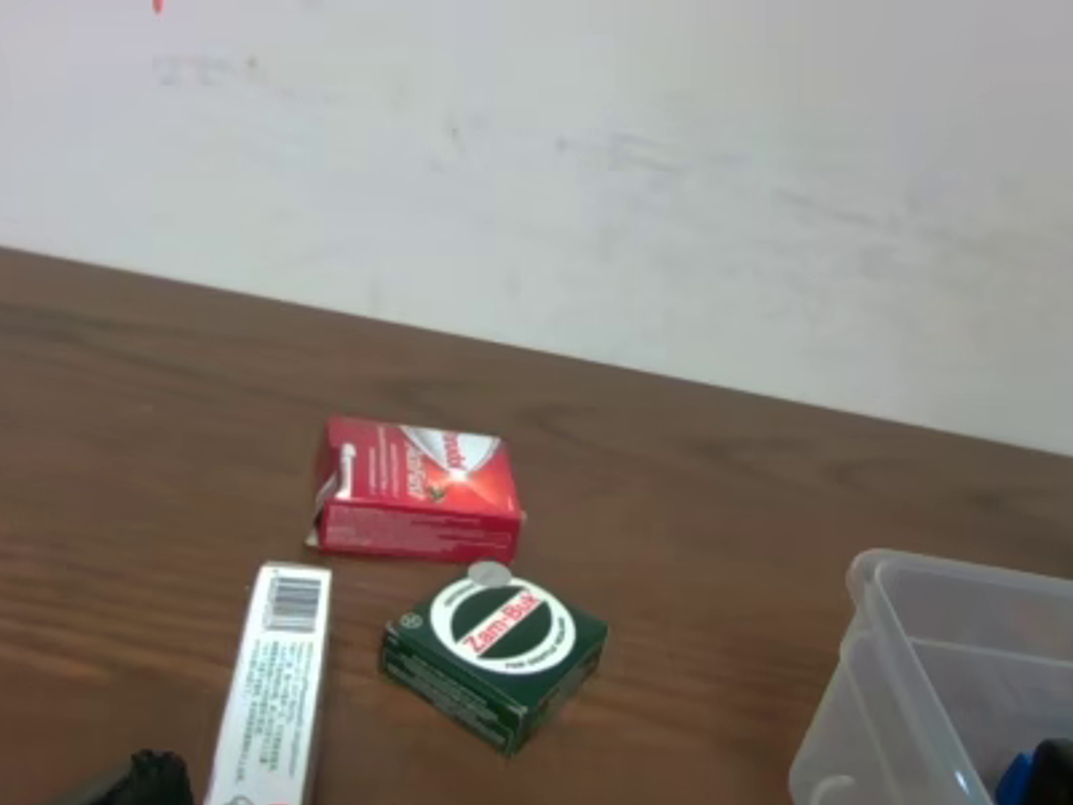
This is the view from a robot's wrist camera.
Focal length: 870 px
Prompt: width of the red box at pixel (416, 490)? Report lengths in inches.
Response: about 3.4in

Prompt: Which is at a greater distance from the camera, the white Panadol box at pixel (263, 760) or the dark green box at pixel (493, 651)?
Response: the dark green box

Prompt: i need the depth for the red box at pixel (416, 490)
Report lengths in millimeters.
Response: about 383mm

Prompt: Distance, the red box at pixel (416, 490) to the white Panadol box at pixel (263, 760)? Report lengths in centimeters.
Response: about 17.2cm

